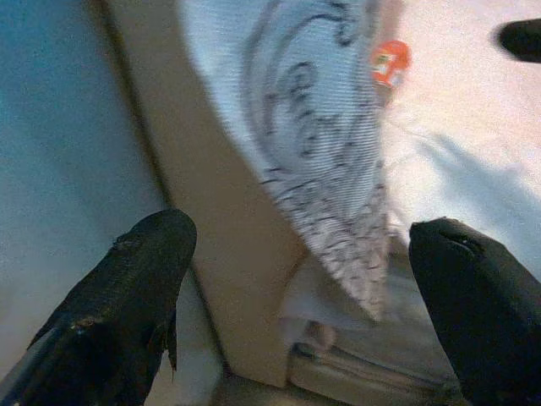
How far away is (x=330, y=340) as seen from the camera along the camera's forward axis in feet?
1.695

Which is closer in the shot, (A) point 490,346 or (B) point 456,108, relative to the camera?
(A) point 490,346

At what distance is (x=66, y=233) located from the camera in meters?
0.212

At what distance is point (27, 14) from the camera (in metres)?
0.155

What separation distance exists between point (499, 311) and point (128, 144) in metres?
0.231

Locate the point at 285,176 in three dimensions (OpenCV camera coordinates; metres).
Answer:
(0.006, -0.014, 0.173)

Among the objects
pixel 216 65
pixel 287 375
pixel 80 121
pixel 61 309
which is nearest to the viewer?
pixel 61 309

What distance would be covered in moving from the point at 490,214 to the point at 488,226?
0.016 meters

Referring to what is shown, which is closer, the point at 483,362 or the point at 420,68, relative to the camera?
the point at 483,362

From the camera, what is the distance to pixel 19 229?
0.183 meters

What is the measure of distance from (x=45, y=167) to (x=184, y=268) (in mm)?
141

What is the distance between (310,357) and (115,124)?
1.678 ft

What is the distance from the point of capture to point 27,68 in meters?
0.162

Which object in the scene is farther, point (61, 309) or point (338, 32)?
point (338, 32)

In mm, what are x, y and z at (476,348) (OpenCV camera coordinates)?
(41, 29, 69)

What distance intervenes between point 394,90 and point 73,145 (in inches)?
15.26

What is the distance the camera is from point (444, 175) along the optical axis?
15.03 inches

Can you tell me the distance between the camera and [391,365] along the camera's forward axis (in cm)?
53.2

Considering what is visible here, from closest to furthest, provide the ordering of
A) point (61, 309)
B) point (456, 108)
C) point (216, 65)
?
point (61, 309)
point (216, 65)
point (456, 108)

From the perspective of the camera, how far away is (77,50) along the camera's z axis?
0.592 ft

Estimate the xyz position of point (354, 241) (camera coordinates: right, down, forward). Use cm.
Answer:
(5.9, 2.7, 25.0)

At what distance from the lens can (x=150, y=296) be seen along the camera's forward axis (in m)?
0.070

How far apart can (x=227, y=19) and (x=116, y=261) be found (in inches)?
3.79
